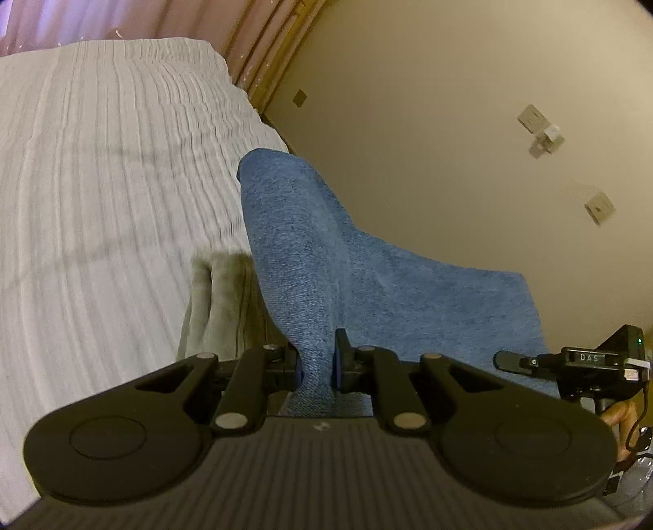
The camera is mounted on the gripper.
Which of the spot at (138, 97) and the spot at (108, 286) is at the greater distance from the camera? the spot at (138, 97)
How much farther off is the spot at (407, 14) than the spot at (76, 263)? 59.9 cm
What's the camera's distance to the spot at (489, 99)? 80.2 cm
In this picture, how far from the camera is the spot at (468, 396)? 6.7 cm
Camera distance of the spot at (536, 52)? 62.4 cm
